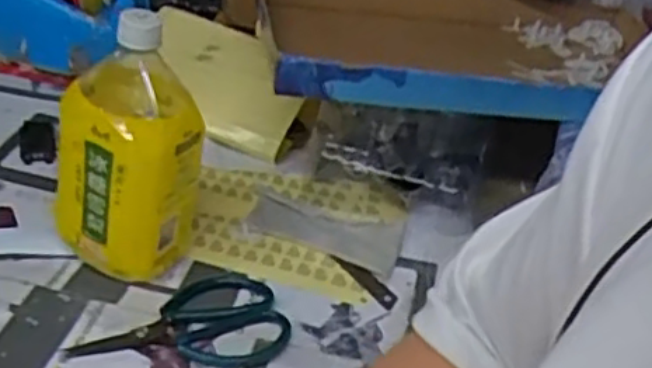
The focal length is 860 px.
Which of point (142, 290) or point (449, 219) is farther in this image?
point (449, 219)

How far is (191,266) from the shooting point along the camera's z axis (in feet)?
2.25

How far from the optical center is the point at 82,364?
1.908 ft

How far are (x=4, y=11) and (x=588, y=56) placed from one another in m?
0.61

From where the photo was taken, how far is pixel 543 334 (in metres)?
0.29

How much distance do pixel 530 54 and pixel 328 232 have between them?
28.6 cm

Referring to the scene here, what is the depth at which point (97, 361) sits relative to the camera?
0.59 m

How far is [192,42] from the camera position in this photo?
2.929ft

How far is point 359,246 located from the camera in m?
0.71

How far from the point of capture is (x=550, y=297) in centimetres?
29.3

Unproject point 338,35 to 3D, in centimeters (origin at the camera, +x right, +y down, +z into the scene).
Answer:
(1.2, -14.4, 85.2)

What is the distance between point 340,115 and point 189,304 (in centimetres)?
22.1

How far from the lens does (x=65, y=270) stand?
0.66 m

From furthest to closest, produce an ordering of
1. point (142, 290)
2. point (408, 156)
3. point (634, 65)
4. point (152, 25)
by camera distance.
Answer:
point (408, 156), point (142, 290), point (152, 25), point (634, 65)

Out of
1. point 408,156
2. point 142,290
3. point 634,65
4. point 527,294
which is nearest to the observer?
point 634,65

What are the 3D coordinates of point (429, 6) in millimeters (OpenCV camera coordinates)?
(102, -175, 874)

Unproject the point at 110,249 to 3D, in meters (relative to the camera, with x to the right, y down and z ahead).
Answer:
(-0.161, 0.049, 0.635)

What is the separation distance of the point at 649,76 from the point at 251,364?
394 millimetres

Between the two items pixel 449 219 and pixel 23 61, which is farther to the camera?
pixel 23 61

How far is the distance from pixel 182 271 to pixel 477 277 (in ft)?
1.22

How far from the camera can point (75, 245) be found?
657mm

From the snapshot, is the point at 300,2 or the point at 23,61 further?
the point at 23,61

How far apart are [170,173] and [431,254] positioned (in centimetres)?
24.5
